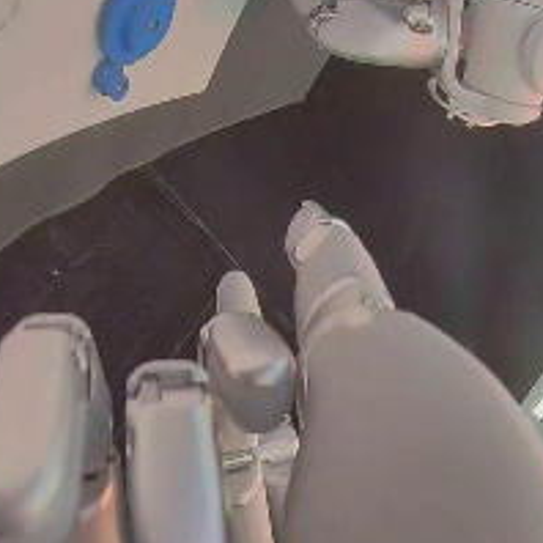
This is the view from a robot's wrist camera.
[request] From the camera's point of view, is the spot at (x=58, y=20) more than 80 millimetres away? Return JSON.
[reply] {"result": true}
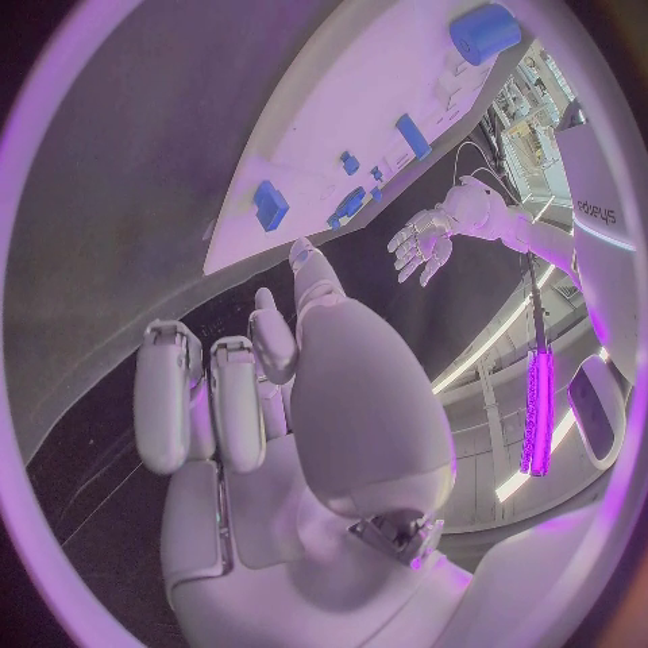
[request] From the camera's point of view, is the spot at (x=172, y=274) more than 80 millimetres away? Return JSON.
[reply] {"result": true}
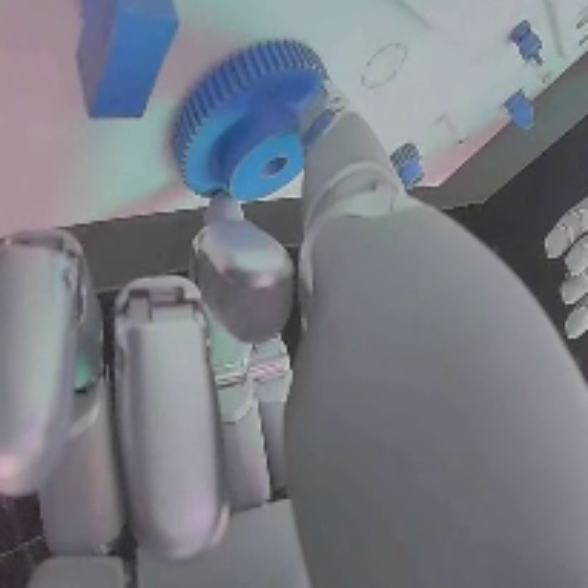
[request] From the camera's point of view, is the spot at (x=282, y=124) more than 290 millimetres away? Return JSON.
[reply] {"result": false}
